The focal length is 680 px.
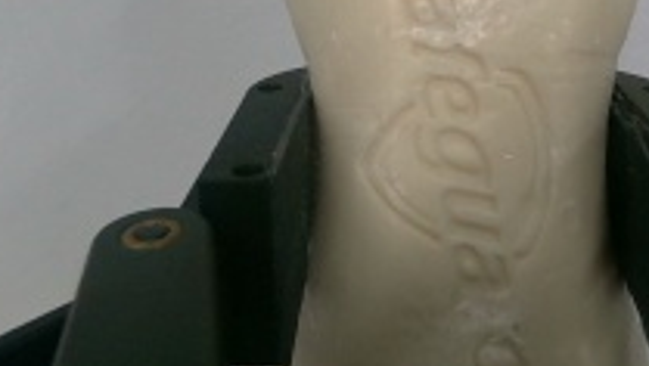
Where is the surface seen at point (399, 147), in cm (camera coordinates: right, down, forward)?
(0.9, -0.4, 7.5)

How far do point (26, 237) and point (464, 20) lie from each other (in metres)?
0.11

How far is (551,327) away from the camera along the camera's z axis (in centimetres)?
7.5

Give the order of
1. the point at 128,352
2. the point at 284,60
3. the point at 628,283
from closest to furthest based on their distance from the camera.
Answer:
the point at 128,352
the point at 628,283
the point at 284,60

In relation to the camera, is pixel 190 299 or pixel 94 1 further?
pixel 94 1

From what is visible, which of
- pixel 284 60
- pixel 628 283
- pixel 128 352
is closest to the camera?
pixel 128 352

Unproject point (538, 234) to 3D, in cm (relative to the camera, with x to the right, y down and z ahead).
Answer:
(2.4, 0.6, 7.5)

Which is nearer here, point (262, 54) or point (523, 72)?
point (523, 72)

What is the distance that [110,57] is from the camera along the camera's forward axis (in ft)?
0.48

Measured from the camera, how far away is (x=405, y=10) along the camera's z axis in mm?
74

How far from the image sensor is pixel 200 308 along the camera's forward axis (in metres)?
0.06

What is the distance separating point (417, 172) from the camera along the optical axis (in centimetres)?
7.5

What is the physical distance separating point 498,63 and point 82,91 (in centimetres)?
10.2

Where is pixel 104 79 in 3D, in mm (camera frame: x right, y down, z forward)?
(-46, -22, 147)

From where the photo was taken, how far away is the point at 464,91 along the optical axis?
0.239 feet

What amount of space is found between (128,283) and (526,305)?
0.137ft

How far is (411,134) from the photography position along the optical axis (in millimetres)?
75

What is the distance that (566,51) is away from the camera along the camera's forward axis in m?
0.07

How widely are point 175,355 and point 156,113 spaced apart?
0.310 ft

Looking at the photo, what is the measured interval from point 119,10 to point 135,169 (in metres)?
0.03

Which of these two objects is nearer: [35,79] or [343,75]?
[343,75]

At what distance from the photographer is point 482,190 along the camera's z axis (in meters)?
0.07
